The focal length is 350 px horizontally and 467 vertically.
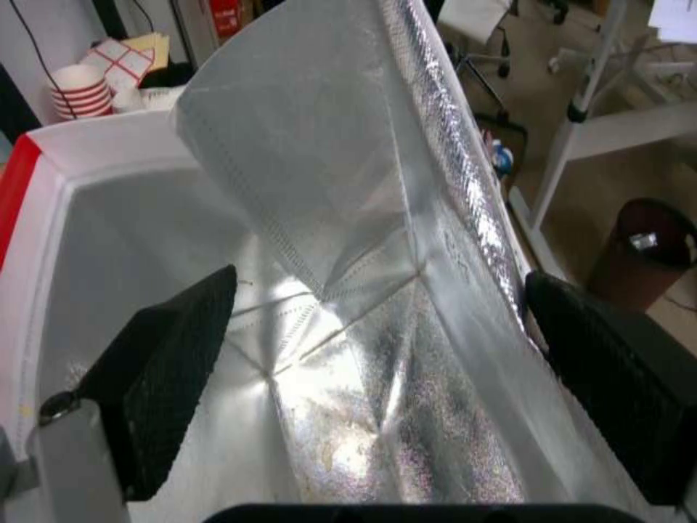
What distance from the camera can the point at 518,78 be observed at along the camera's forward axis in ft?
6.324

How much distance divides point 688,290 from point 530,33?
1.491m

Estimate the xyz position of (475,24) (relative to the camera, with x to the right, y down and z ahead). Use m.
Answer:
(0.532, -0.756, 1.469)

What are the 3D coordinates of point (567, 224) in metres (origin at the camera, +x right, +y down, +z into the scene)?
(0.888, -0.119, 1.417)

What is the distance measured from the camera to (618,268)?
1109mm

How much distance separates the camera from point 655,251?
3.695 feet

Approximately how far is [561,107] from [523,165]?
45.5 cm

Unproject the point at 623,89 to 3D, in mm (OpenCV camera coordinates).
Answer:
(1307, -620, 1652)

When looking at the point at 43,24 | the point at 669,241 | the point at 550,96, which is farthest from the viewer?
the point at 550,96

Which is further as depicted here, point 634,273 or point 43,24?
point 634,273

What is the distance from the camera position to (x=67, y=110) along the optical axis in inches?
31.09

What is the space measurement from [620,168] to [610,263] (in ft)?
2.130

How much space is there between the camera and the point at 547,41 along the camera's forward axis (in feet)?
6.909

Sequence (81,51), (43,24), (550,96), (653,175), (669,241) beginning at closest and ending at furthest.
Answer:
(43,24) → (81,51) → (669,241) → (653,175) → (550,96)

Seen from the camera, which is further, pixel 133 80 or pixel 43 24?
pixel 133 80

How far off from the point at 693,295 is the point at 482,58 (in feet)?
4.200

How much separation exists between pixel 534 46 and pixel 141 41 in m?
2.092

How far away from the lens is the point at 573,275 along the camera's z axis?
1285mm

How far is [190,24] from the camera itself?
158.8cm

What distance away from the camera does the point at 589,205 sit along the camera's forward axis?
4.791 feet

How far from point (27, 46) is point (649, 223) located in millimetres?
1709

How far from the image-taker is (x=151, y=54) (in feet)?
3.222
